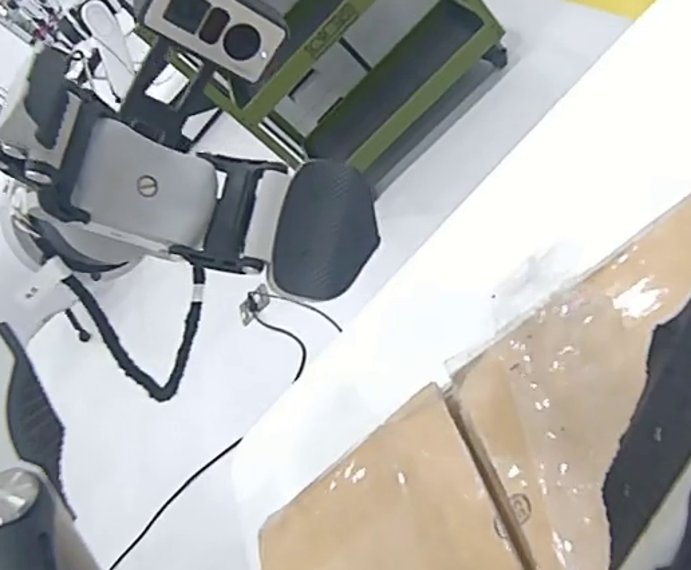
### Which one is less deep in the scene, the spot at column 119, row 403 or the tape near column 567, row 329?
Looks like the tape near column 567, row 329.

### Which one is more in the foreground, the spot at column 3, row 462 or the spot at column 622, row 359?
That's the spot at column 3, row 462.

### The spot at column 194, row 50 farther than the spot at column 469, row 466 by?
Depth difference is 8 cm.

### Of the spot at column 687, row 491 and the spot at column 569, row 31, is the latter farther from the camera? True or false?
true

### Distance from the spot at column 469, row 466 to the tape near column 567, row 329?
roughly 6 cm

